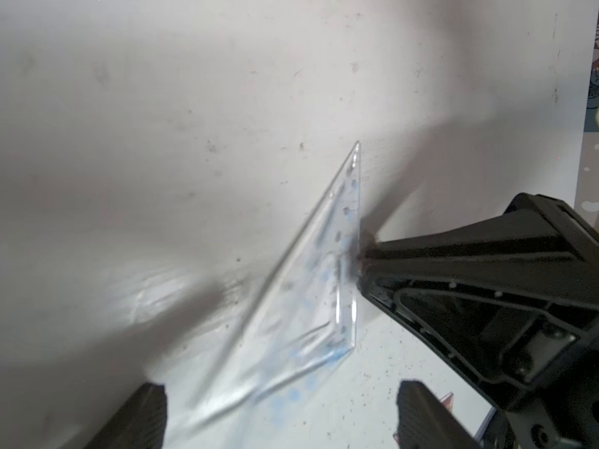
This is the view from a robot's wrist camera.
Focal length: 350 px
the triangle at (322, 281) separation from fingertips: 51 millimetres
